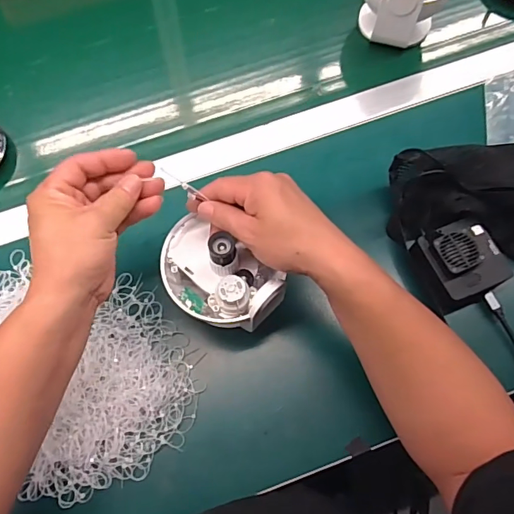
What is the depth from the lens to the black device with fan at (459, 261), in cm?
47.4
